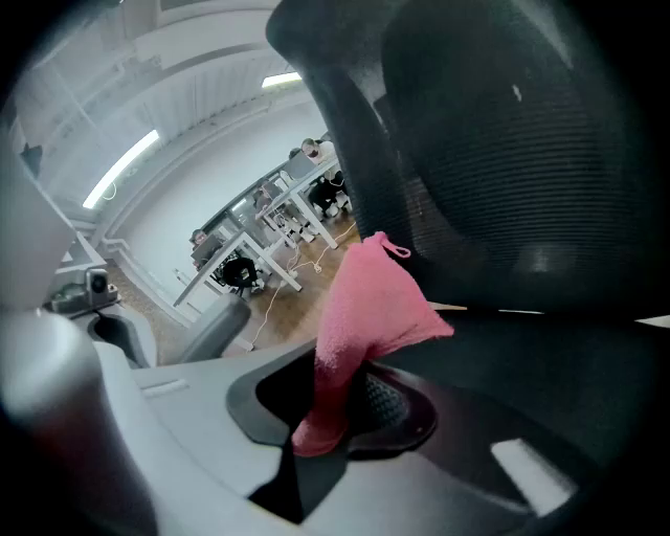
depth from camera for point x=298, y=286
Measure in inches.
I'd estimate 60.4 in.
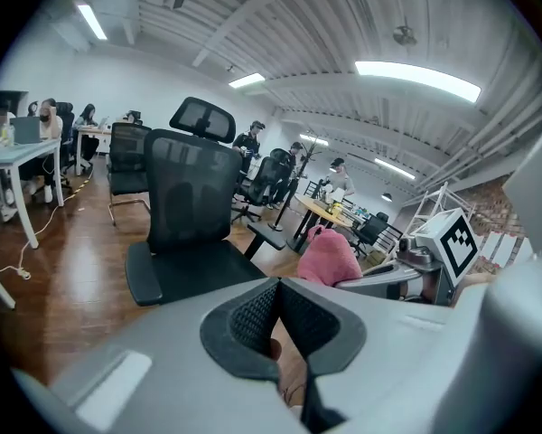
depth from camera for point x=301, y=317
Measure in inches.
I'd estimate 3.1 in.
